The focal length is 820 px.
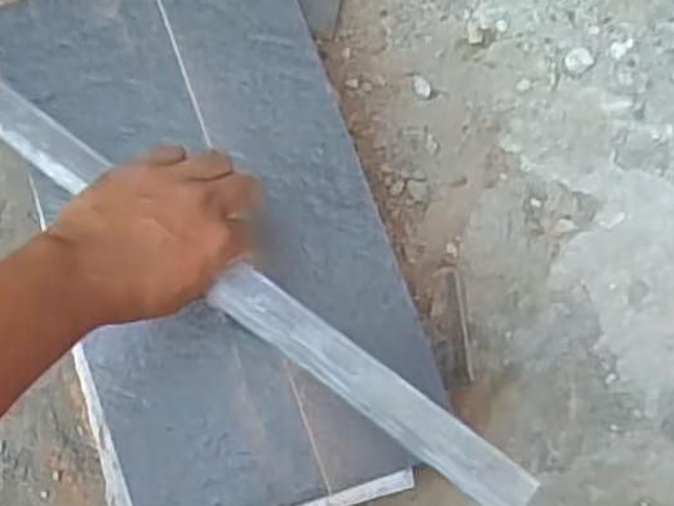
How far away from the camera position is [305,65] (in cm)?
58.8

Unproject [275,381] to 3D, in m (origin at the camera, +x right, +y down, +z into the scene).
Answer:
(-0.041, 0.085, 0.537)

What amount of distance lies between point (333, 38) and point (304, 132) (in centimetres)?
13.2

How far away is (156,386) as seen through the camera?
0.533 metres

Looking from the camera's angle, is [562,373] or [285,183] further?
[562,373]

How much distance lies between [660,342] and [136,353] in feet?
1.223

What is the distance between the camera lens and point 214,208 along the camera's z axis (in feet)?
1.468

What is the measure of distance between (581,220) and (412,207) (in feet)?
0.401

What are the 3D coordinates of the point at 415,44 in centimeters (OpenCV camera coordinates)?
(5.8, -16.2, 67.2)

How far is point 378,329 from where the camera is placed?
0.549 meters

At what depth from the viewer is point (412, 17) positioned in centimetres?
67.7

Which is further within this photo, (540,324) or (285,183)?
(540,324)

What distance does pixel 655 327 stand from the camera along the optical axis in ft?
2.043

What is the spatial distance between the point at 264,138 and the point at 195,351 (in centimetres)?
15.4

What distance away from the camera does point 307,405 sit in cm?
53.7

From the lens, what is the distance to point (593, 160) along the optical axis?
0.639m

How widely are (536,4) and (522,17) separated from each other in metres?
0.014

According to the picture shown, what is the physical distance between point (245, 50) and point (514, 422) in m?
0.335

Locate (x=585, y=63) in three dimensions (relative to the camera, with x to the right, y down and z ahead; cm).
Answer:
(18.1, -13.9, 65.2)

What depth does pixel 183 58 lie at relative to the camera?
583 mm
